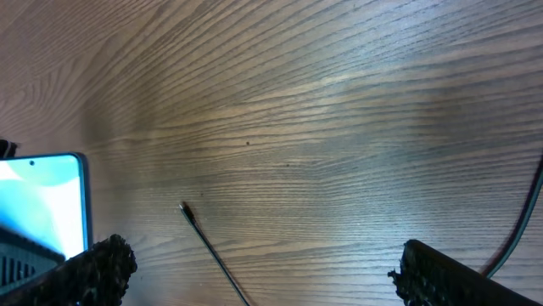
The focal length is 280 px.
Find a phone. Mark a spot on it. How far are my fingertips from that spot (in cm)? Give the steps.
Where the fingertips would meet: pixel (268, 252), depth ≈ 9.5 cm
Phone: pixel (44, 181), depth ≈ 19.0 cm
Ahead = object depth - fingertip depth = 19.0 - 9.5 = 9.5 cm
Right of the fingertips ≈ -15.6 cm
Down from the fingertips ≈ -1.4 cm
Distance = √(ahead² + right² + down²) = √(9.5² + (-15.6)² + (-1.4)²) = 18.3 cm
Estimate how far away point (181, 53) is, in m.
0.295
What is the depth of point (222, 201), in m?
0.337
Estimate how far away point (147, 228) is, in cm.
42.8
